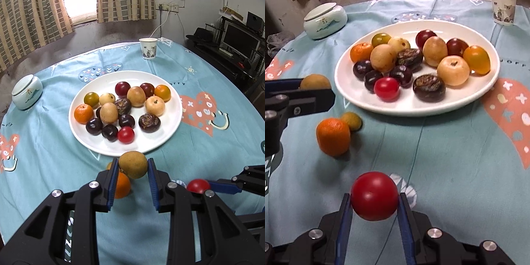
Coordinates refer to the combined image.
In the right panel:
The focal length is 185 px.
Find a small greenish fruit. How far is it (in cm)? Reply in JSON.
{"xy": [352, 120], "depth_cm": 23.0}
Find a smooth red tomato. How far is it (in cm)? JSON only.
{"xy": [374, 195], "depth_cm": 10.5}
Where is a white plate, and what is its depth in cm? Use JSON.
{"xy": [453, 103], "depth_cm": 17.3}
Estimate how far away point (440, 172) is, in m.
0.183
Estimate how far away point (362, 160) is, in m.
0.217
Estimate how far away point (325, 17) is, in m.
0.397
